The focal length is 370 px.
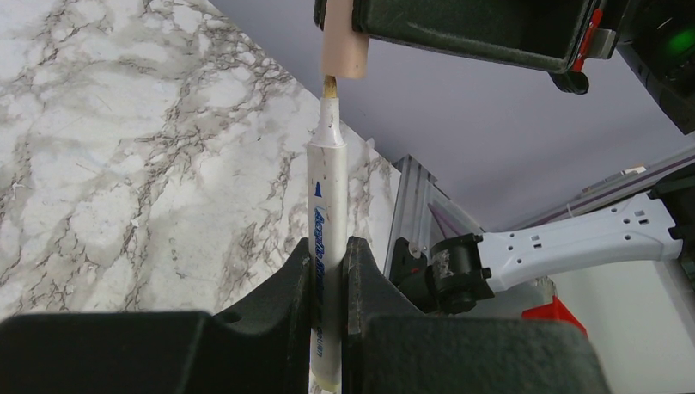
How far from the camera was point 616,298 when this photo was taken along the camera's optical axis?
6.905ft

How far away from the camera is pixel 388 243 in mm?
604

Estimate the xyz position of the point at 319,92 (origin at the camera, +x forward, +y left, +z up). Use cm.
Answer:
(69.2, 5.2, 19.3)

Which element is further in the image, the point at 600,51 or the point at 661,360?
the point at 661,360

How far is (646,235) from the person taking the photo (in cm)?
37.6

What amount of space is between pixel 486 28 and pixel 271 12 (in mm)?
580

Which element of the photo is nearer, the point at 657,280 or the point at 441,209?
the point at 441,209

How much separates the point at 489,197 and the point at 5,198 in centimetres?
76.0

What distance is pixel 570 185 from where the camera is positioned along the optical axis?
0.726 meters

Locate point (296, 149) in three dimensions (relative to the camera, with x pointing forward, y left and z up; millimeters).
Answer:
(558, 75, 71)

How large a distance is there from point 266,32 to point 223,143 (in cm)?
26.8

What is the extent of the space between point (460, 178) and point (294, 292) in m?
0.728

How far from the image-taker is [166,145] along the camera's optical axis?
41.4 cm

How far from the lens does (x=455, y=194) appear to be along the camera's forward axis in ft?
2.649

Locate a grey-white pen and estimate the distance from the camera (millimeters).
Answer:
(326, 212), 111 millimeters

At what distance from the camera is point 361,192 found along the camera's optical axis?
61.3 cm

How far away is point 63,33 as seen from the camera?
394 millimetres

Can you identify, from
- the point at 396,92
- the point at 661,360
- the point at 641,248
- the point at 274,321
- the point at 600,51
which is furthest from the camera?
the point at 661,360
